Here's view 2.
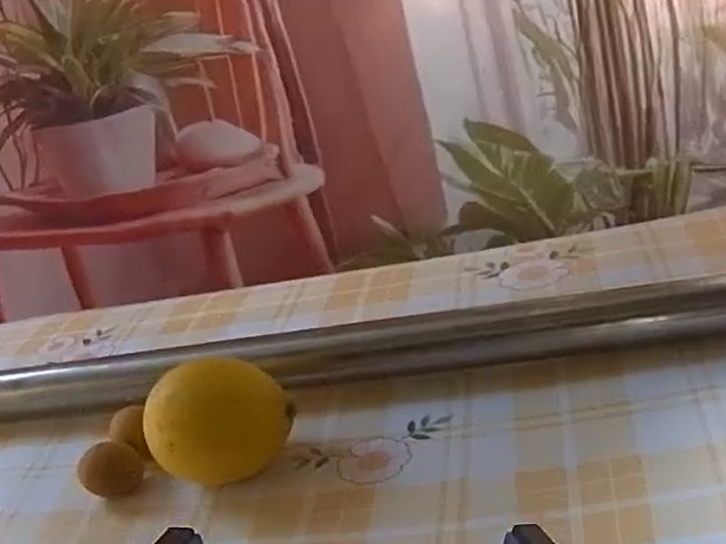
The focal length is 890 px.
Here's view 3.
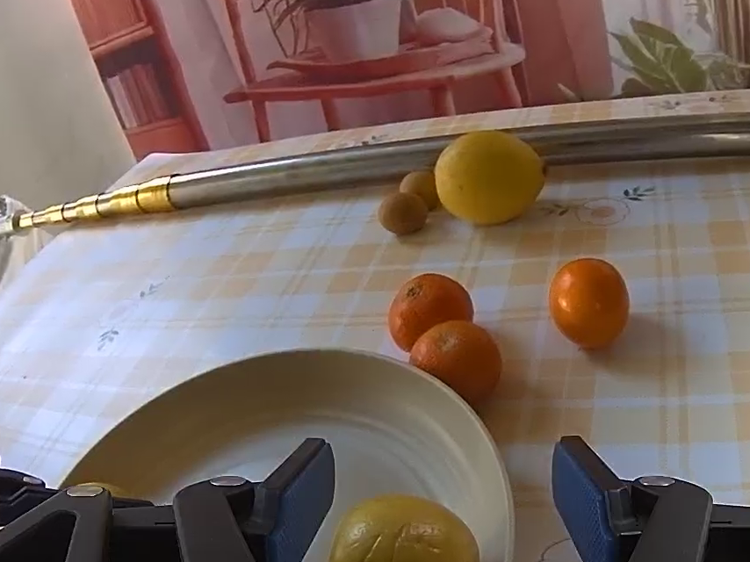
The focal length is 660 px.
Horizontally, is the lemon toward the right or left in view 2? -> left
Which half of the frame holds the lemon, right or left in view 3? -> right
